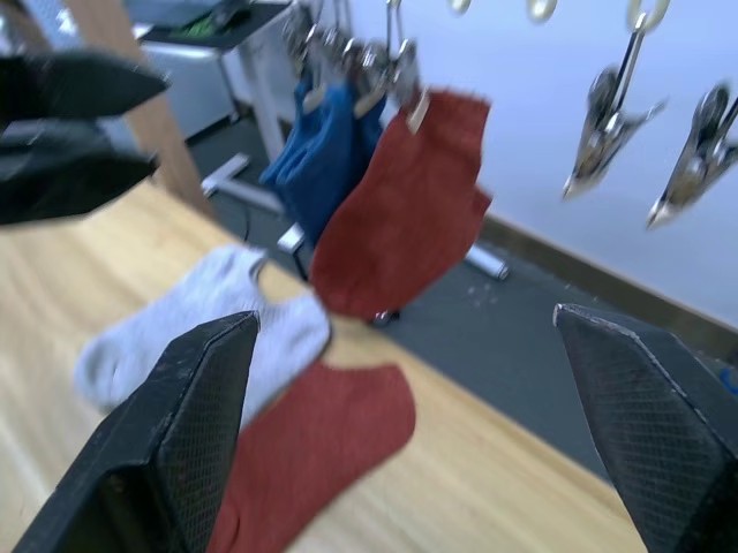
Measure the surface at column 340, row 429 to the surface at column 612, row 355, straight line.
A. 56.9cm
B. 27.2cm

B

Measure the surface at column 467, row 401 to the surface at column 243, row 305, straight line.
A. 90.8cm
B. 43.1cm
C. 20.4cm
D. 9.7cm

C

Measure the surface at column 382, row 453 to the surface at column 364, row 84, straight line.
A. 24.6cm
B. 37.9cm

A

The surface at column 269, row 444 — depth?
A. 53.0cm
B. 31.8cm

B

